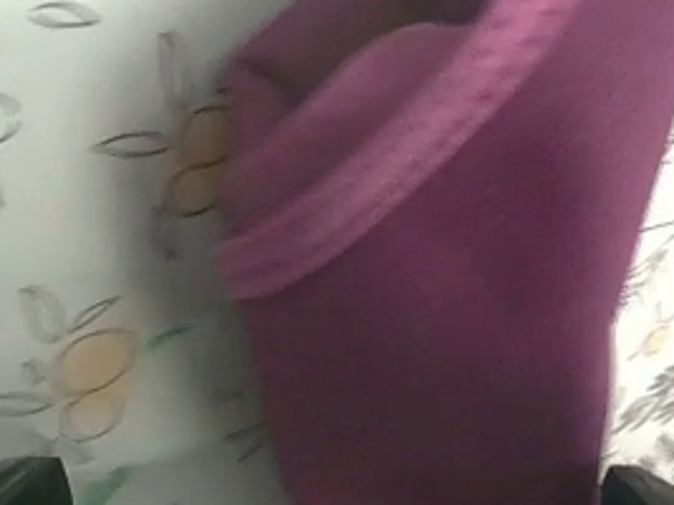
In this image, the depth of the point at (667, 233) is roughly nine inches.
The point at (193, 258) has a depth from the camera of six inches.
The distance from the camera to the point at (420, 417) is five inches.
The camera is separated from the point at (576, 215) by five inches.
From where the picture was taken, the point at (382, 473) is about six inches away.
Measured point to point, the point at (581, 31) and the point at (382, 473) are three inches apart.
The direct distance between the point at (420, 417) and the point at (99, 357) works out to two inches.
